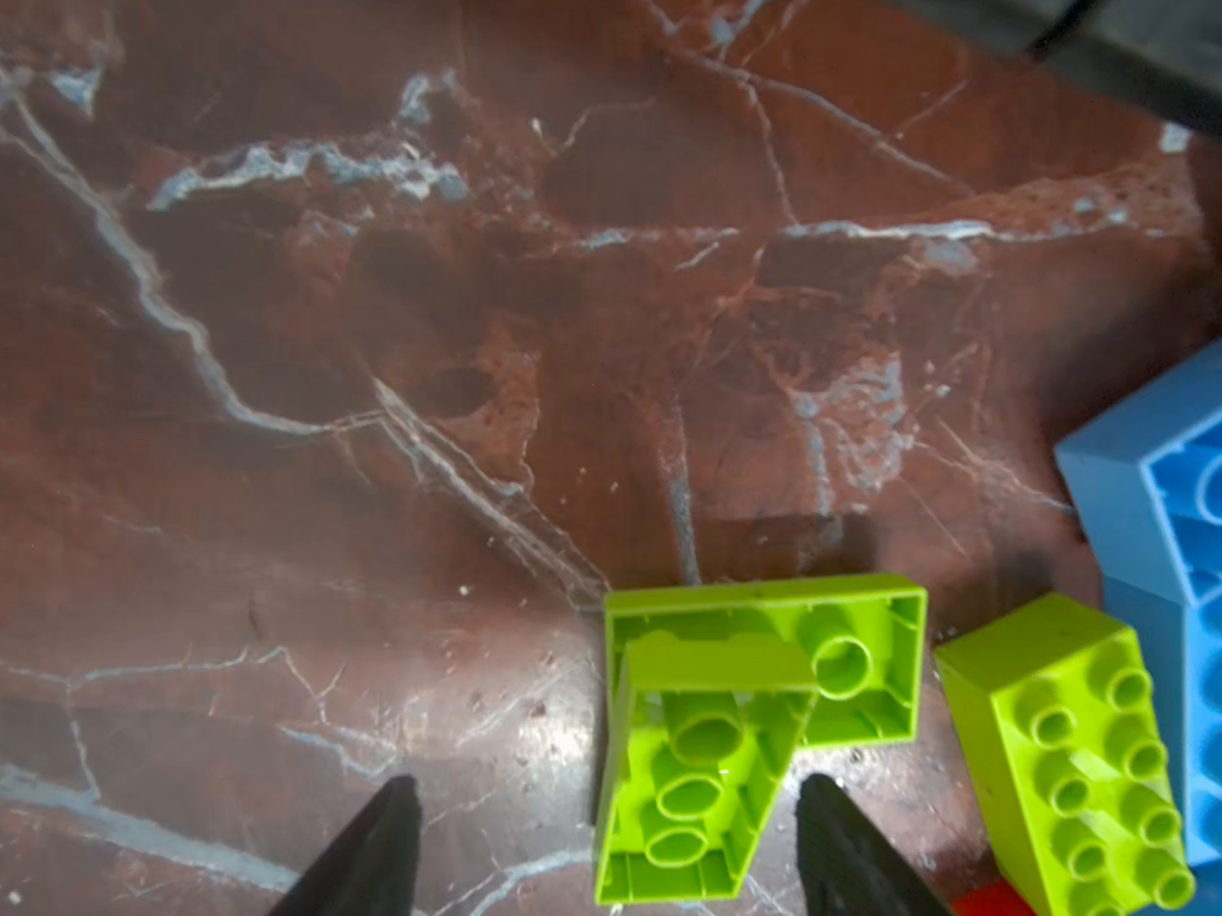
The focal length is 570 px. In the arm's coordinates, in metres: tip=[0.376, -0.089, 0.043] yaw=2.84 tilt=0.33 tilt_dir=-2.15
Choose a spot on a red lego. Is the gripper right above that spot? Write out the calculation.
Red lego: at (993, 913)
Spot straight below the gripper: (604, 769)
Error right in the picture ≈ 0.098 m
Error up in the picture ≈ -0.056 m
Picture right, in the arm's axes = (cos(yaw), sin(yaw)) = (cos(2.84), sin(2.84)) = (-0.955, 0.297)
Picture up, in the arm's axes = (-sin(yaw), cos(yaw)) = (-0.297, -0.955)
Move = error right × picture right + error up × picture up = 0.098 × (-0.955, 0.297) + (-0.056) × (-0.297, -0.955) = (-0.077, 0.083) m
Goal = tip + move = (0.376, -0.089) + (-0.077, 0.083) = (0.299, -0.006) m
Distance to move = √((-0.077)² + 0.083²) = 0.113 m
Lined up (within 0.02 m)? 0.113 ≥ 0.02, so no
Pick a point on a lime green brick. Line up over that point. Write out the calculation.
Lime green brick: at (1049, 688)
Spot straight below the gripper: (604, 769)
Error right in the picture ≈ 0.090 m
Error up in the picture ≈ 0.008 m
Picture right, in the arm's axes = (cos(yaw), sin(yaw)) = (cos(2.84), sin(2.84)) = (-0.955, 0.297)
Picture up, in the arm's axes = (-sin(yaw), cos(yaw)) = (-0.297, -0.955)
Move = error right × picture right + error up × picture up = 0.090 × (-0.955, 0.297) + 0.008 × (-0.297, -0.955) = (-0.088, 0.019) m
Goal = tip + move = (0.376, -0.089) + (-0.088, 0.019) = (0.288, -0.070) m
Distance to move = √((-0.088)² + 0.019²) = 0.090 m
Lined up before the move (within 0.02 m)? 0.090 ≥ 0.02, so no
